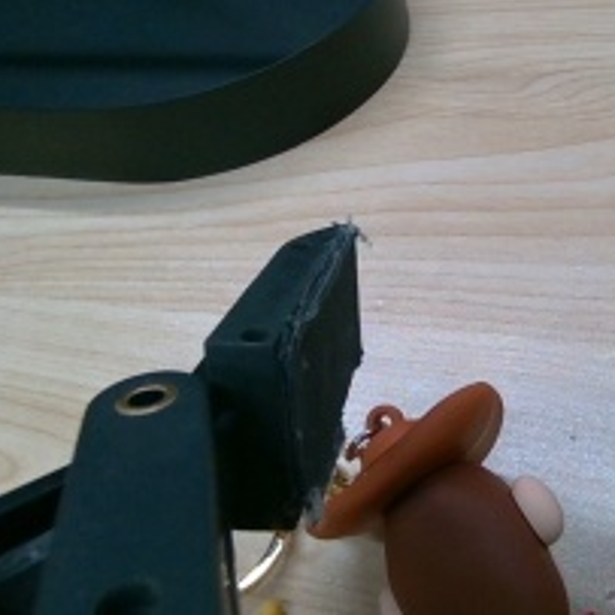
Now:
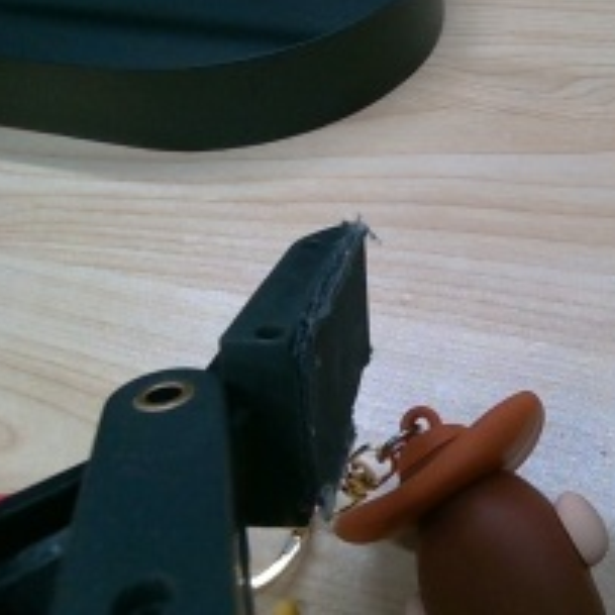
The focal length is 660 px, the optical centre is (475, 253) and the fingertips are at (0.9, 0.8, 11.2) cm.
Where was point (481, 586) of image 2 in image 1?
[442, 571]
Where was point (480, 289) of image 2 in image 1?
[450, 289]
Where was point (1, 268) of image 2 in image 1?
out of view
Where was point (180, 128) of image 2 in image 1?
[161, 160]
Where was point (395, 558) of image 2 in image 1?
[371, 553]
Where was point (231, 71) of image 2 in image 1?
[209, 98]
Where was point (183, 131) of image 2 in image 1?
[164, 163]
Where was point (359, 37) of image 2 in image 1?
[328, 54]
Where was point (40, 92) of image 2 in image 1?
[26, 138]
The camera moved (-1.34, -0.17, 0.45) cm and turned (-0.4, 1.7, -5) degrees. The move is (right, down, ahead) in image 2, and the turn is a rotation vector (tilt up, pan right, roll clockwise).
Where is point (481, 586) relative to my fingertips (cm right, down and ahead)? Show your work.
In image 1: (442, 571)
Lens distortion: small
With the camera's turn undone = (442, 571) rotated by (0.4, -1.7, 5) degrees = (395, 561)
Disparity in x = 395 - 481 = -86 px
Pixels from centre = 395 - 475 = -80 px
Depth = (focal length * move right - pixels from centre * move ahead) / disparity = (660 * (-1.34) - (-80) * 0.45) / (-86) = (-884.4 - (-36)) / (-86) = -848.4 / (-86) = 9.9 cm
Right of the camera = (x - centre x) * depth / focal length = (481 - 475) * 9.9 / 660 = 0.1 cm
Down from the camera = (y - centre y) * depth / focal length = (586 - 253) * 9.9 / 660 = 5.0 cm
From the fingertips = (right, down, depth) - fingertips = (0.1, 5.0, 9.9) - (0.9, 0.8, 11.2) = (-0.8, 4.2, -1.3) cm
Between the fingers? no
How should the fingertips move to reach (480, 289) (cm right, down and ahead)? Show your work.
In image 1: (450, 289)
Lens distortion: small
With the camera's turn undone = (450, 289) rotated by (0.4, -1.7, 5) degrees = (428, 281)
Disparity in x = 428 - 480 = -52 px
Pixels from centre = 428 - 475 = -47 px
Depth = (focal length * move right - pixels from centre * move ahead) / disparity = (660 * (-1.34) - (-47) * 0.45) / (-52) = (-884.4 - (-21.15)) / (-52) = -863.25 / (-52) = 16.6 cm
Right of the camera = (x - centre x) * depth / focal length = (480 - 475) * 16.6 / 660 = 0.1 cm
Down from the camera = (y - centre y) * depth / focal length = (289 - 253) * 16.6 / 660 = 0.9 cm
From the fingertips = (right, down, depth) - fingertips = (0.1, 0.9, 16.6) - (0.9, 0.8, 11.2) = (-0.8, 0.1, 5.4) cm
Between the fingers? no
